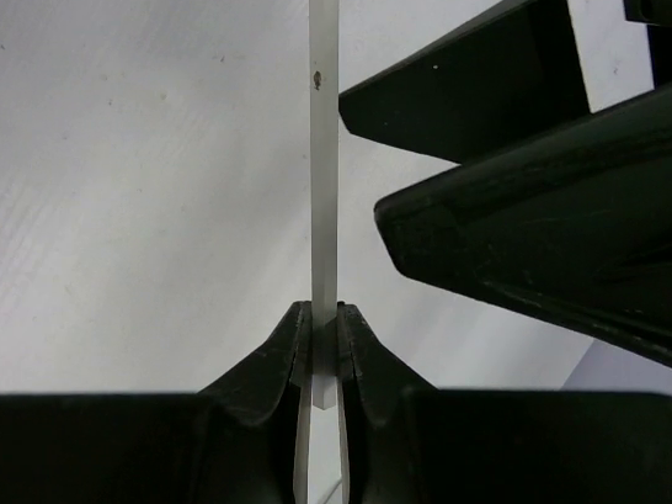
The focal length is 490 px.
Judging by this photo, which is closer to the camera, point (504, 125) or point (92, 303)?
point (504, 125)

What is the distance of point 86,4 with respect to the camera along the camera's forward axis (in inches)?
7.88

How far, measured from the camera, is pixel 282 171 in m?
0.282

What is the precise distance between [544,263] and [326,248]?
0.185 feet

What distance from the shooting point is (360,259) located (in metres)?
0.343

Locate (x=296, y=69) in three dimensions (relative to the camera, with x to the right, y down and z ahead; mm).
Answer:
(-22, -100, 263)

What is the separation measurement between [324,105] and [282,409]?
6.6cm

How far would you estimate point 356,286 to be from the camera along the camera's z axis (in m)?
0.352

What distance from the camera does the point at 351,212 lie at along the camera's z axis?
0.323 meters

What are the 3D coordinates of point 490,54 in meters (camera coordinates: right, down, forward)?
(0.048, -0.062, 0.152)

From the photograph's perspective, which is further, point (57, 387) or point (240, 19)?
point (57, 387)

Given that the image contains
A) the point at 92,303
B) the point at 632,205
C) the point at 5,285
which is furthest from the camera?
the point at 92,303

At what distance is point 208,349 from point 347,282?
10.6 centimetres

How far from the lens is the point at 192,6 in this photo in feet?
0.731

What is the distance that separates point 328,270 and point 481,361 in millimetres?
404

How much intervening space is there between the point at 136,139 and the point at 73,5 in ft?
0.201

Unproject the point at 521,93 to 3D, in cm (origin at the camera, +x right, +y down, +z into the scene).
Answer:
(6.0, -5.2, 15.8)

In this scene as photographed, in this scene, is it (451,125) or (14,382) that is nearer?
(451,125)

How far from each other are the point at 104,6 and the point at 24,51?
38 mm

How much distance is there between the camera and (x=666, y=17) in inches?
5.16

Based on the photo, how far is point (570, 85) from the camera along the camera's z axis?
15.9 cm

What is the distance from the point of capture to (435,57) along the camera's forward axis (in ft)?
0.495

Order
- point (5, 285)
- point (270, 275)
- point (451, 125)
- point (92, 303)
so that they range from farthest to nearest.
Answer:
point (270, 275) → point (92, 303) → point (5, 285) → point (451, 125)
